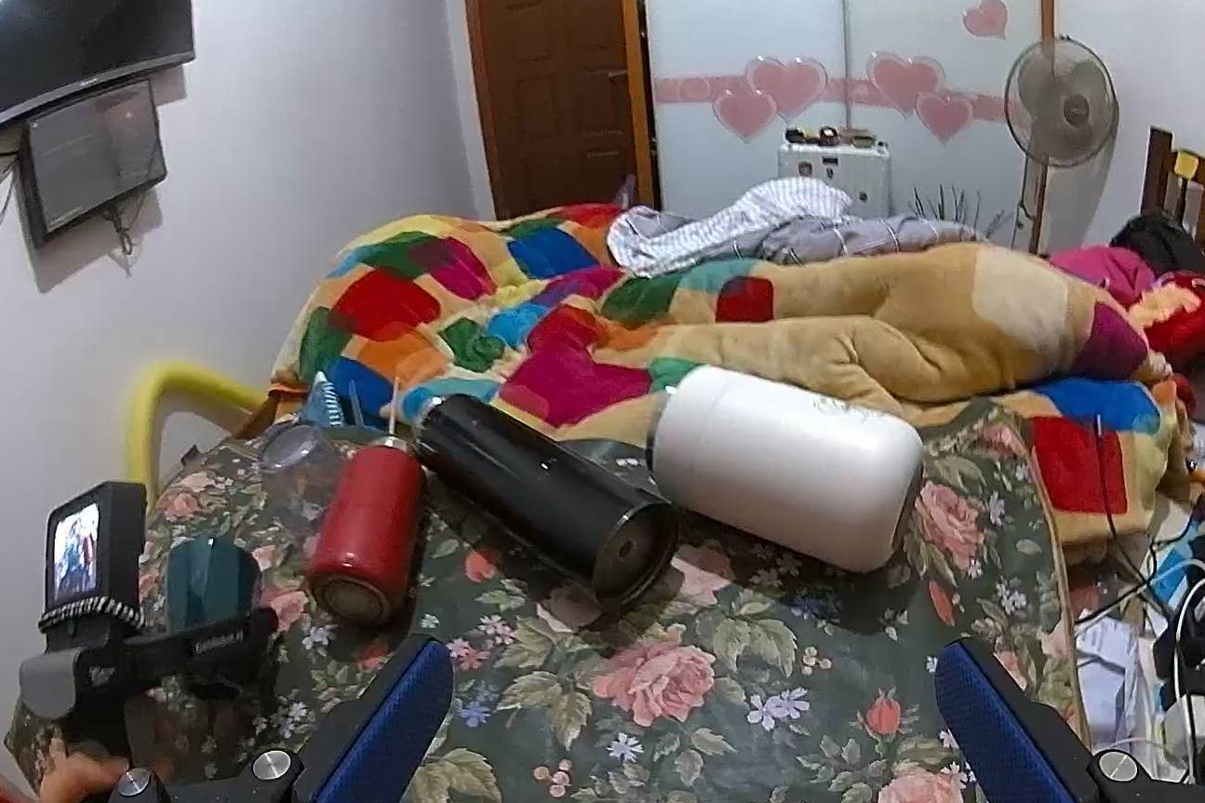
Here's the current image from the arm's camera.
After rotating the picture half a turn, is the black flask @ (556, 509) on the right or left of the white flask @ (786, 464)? Right.
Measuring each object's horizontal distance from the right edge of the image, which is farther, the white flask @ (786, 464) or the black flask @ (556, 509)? The black flask.
